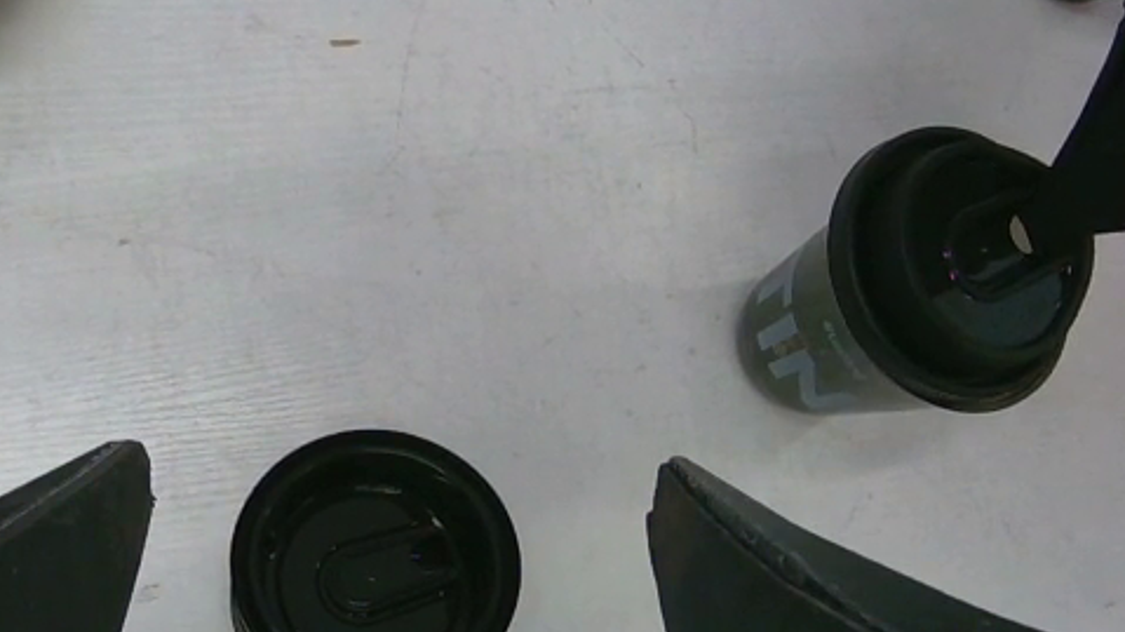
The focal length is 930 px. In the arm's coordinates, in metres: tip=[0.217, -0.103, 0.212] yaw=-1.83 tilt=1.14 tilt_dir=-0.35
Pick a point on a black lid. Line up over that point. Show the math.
Black lid: pixel (376, 560)
Where the gripper would land: (318, 531)
Error right in the picture ≈ 0.018 m
Error up in the picture ≈ -0.009 m
Picture right, in the arm's axes = (cos(yaw), sin(yaw)) = (cos(-1.83), sin(-1.83)) = (-0.256, -0.967)
Picture up, in the arm's axes = (-sin(yaw), cos(yaw)) = (0.967, -0.256)
Move = error right × picture right + error up × picture up = 0.018 × (-0.256, -0.967) + (-0.009) × (0.967, -0.256) = (-0.013, -0.015) m
Target = tip + move = (0.217, -0.103) + (-0.013, -0.015) = (0.204, -0.118) m
Distance to move = √((-0.013)² + (-0.015)²) = 0.01985 m
Lined up to begin with (within 0.02 m)? 0.01985 < 0.02, so yes
